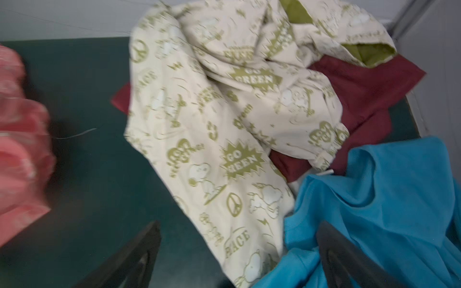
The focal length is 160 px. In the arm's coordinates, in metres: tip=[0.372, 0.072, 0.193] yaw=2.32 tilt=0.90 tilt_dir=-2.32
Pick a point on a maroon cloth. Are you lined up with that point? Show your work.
Maroon cloth: pixel (369, 87)
Where the gripper would land, going straight down: (241, 224)
Error right in the image ~ 0.234 m
Error up in the image ~ 0.207 m
Image right, in the arm's axes = (cos(yaw), sin(yaw)) = (cos(2.32), sin(2.32)) = (-0.681, 0.732)
Image up, in the arm's axes = (-sin(yaw), cos(yaw)) = (-0.732, -0.681)
Move = error right * image right + error up * image up = 0.234 * (-0.681, 0.732) + 0.207 * (-0.732, -0.681) = (-0.311, 0.030) m
Target = tip + move = (0.372, 0.072) + (-0.311, 0.030) = (0.061, 0.102) m
Distance to move = sqrt((-0.311)**2 + 0.030**2) = 0.312 m
Lined up (within 0.02 m)? 0.312 >= 0.02, so no
